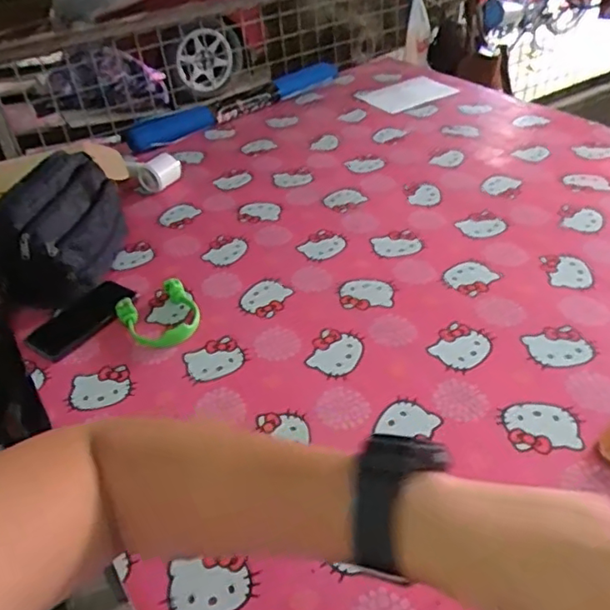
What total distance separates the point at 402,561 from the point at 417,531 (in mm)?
15

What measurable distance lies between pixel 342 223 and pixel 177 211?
1.039 feet

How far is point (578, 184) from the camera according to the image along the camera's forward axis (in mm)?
1091

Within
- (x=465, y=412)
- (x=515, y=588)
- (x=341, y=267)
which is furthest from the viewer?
(x=341, y=267)

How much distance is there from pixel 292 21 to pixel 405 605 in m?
1.447

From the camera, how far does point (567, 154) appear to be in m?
1.191

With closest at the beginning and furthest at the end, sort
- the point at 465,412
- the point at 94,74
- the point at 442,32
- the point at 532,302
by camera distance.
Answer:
the point at 465,412 → the point at 532,302 → the point at 94,74 → the point at 442,32

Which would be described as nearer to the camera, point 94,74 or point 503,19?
point 94,74

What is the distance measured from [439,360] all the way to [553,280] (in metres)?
0.242

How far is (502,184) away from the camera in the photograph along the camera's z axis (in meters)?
1.090

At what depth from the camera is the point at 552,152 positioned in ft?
3.965

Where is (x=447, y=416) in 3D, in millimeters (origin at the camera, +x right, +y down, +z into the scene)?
(171, 133, 703)

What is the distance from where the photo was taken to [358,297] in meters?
0.878

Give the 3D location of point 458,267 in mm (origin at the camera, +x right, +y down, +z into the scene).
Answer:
(238, -59, 910)

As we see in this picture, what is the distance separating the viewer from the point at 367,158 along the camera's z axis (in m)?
1.224

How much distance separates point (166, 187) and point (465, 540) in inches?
40.72

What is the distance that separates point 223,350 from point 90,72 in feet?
3.564

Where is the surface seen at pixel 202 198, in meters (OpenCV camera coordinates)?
(-0.195, -0.201, 1.114)

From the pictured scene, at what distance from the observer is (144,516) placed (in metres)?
0.316

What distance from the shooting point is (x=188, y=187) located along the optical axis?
3.859ft

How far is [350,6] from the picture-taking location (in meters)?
1.714

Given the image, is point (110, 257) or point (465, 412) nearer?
point (465, 412)

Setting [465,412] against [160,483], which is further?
[465,412]
